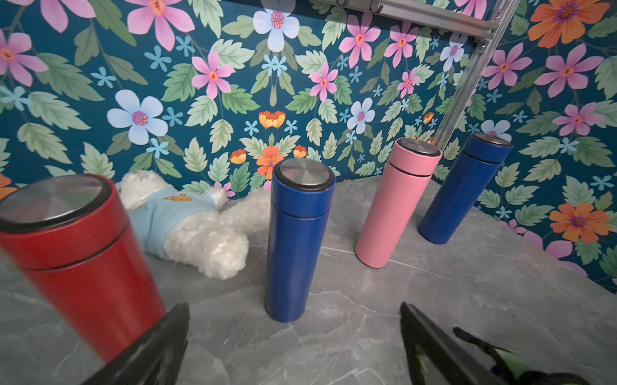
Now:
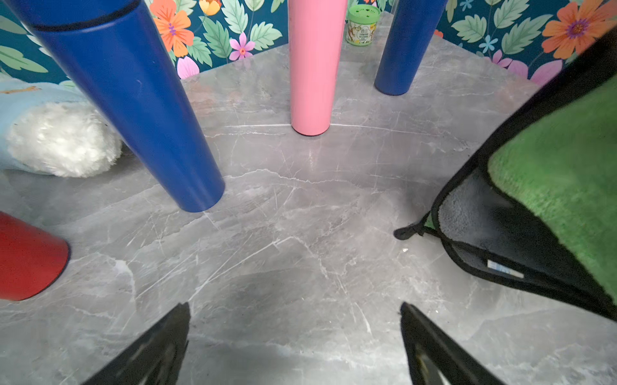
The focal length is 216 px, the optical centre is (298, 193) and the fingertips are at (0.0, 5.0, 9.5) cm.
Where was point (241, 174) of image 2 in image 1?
[318, 291]
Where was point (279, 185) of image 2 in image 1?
[351, 311]
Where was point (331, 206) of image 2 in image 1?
[399, 343]
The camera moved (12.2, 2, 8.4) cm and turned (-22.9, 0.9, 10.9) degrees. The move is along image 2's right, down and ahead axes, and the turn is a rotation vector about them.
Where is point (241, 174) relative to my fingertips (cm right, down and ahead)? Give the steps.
Match in image 1: (318, 291)
Lens distortion: small
With the camera's turn undone = (318, 291) rotated by (22.9, -0.9, -10.9) degrees = (322, 194)
Shift in x = 322 - 241 = 81 px
Pixels from centre = 322 - 298 = 24 px
Depth = (focal length * move right - pixels from centre * move ahead) / shift = (216 * 12.2 - 24 * 8.4) / 81 = (2635.2 - 201.6) / 81 = 2433.6 / 81 = 30.0 cm
Right of the camera ~ -8.0 cm
Down from the camera ~ -2.5 cm
Offset = (right, down, depth) - fingertips = (-8.0, -2.5, 30.0) - (0.0, 5.0, 9.5) = (-8.0, -7.5, 20.5) cm
If I closed now, would that point be between the fingertips? no
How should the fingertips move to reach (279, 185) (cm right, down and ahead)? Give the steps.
Match in image 1: (351, 311)
Lens distortion: small
With the camera's turn undone = (351, 311) rotated by (22.9, -0.9, -10.9) degrees = (353, 205)
Shift in x = 353 - 279 = 74 px
Pixels from centre = 353 - 298 = 55 px
Depth = (focal length * move right - pixels from centre * move ahead) / shift = (216 * 12.2 - 55 * 8.4) / 74 = (2635.2 - 462) / 74 = 2173.2 / 74 = 29.4 cm
Right of the camera ~ -2.6 cm
Down from the camera ~ -0.9 cm
Offset = (right, down, depth) - fingertips = (-2.6, -0.9, 29.4) - (0.0, 5.0, 9.5) = (-2.6, -5.9, 19.9) cm
If I closed now, would that point be between the fingertips? no
